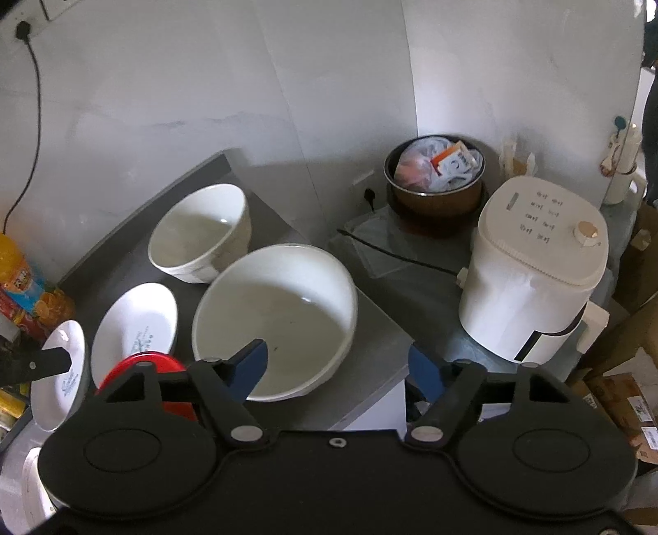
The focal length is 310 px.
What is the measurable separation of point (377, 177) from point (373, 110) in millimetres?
205

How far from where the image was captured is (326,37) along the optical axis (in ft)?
1.632

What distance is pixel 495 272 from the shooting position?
14.02 inches

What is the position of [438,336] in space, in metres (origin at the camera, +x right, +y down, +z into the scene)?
(0.183, 0.121, 0.540)

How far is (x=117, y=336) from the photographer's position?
0.347 m

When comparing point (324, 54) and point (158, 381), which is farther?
point (324, 54)

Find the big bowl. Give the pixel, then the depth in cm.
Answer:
(279, 317), 31.8 cm

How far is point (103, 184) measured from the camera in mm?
406

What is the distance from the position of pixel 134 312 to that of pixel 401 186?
1.761 ft

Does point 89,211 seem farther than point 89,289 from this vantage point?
No

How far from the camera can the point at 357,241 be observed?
682 millimetres

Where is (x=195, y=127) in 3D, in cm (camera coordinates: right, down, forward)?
(-26.5, -26.4, 46.7)

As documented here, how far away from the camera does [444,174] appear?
586mm

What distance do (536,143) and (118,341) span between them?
871mm

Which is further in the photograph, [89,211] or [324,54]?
[324,54]

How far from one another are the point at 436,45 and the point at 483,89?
6.19 inches

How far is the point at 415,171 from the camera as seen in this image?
62.5cm

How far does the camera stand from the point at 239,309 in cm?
29.0
